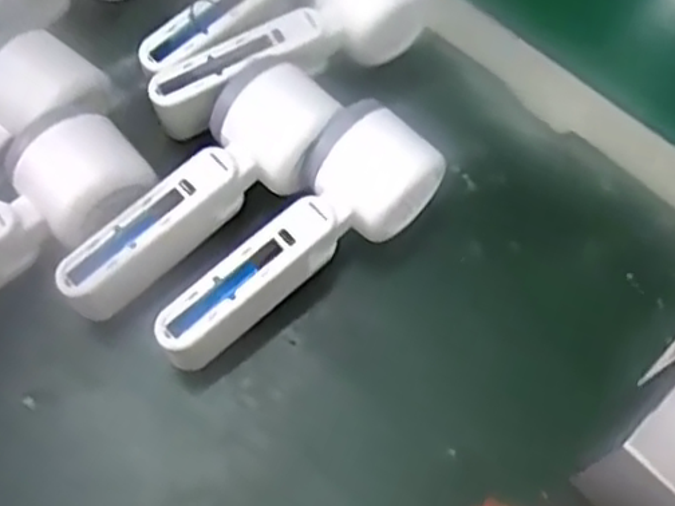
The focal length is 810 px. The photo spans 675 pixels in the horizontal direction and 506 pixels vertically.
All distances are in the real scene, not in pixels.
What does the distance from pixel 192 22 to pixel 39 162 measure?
0.116m

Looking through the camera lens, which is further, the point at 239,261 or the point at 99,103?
the point at 99,103

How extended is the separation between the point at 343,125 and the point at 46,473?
218 mm

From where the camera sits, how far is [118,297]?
0.397 m

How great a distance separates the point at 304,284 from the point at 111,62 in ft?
0.649

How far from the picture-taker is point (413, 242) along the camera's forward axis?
42.9 cm

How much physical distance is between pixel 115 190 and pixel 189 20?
0.360 ft

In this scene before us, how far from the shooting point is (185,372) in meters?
0.395

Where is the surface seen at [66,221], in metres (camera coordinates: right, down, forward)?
(-0.128, -0.015, 0.383)

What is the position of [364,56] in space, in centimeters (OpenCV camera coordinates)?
(1.6, -11.3, 46.2)

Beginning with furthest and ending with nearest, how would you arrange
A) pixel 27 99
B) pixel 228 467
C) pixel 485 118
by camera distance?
pixel 485 118
pixel 27 99
pixel 228 467

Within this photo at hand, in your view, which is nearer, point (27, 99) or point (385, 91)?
point (27, 99)

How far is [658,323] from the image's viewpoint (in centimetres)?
41.9

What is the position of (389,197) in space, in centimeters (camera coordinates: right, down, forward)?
(2.5, -2.7, 39.1)

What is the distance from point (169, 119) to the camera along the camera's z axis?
0.434 m

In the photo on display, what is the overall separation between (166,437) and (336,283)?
0.372ft

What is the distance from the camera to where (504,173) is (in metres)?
0.454

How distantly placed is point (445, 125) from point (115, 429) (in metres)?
0.243

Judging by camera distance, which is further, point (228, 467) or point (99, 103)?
point (99, 103)

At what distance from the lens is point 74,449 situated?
0.386 m

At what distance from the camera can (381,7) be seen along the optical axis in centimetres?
45.0

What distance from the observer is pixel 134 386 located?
15.49 inches

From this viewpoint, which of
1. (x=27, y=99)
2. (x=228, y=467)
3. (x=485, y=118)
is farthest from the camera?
(x=485, y=118)
